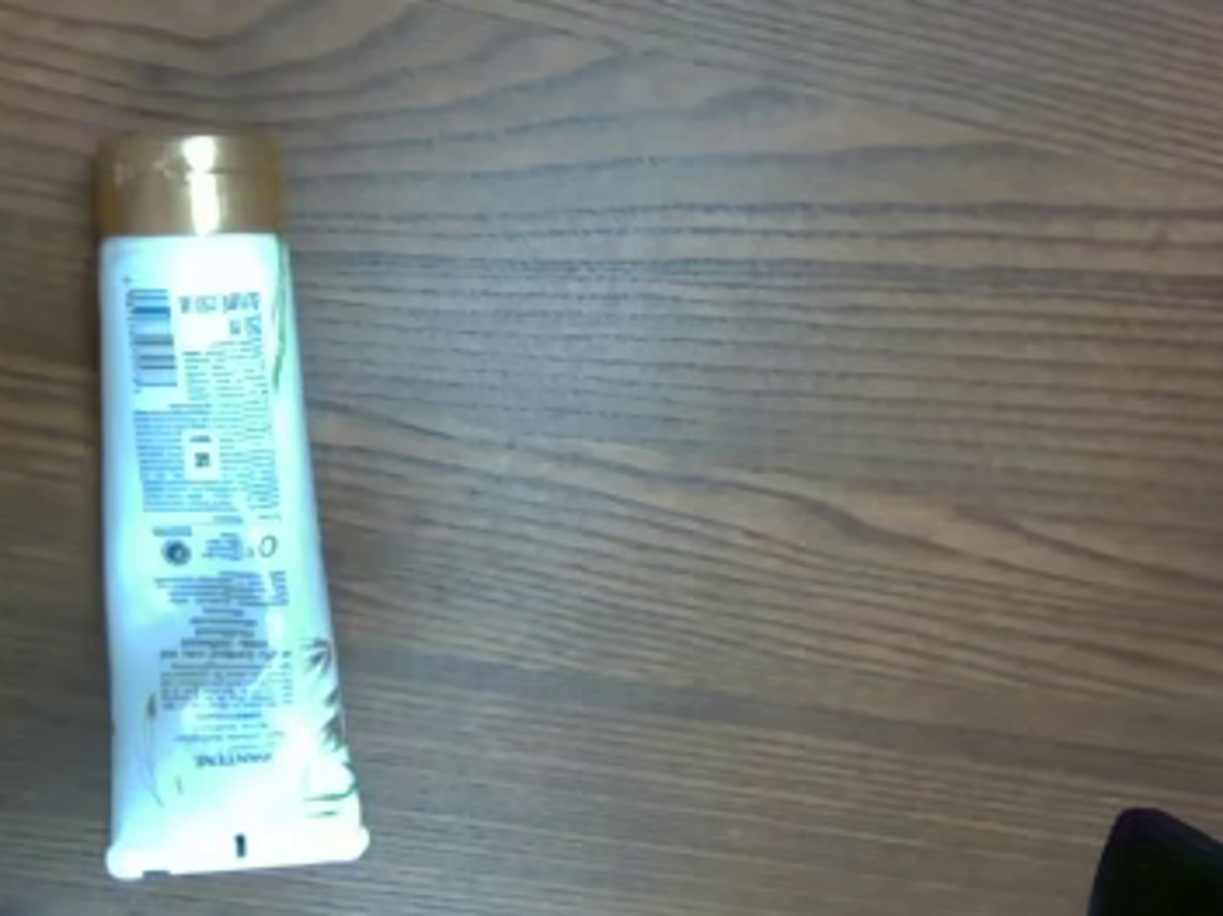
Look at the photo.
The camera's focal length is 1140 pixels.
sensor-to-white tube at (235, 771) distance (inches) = 12.8
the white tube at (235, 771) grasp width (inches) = 2.2
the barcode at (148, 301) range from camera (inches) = 11.4
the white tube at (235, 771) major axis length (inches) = 8.3
